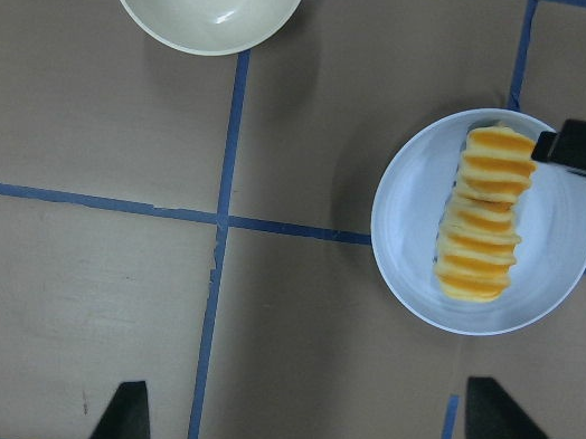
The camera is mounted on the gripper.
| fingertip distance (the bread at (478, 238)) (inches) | 13 |
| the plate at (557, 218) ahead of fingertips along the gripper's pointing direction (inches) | 13 |
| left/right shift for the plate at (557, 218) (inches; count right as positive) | +10 |
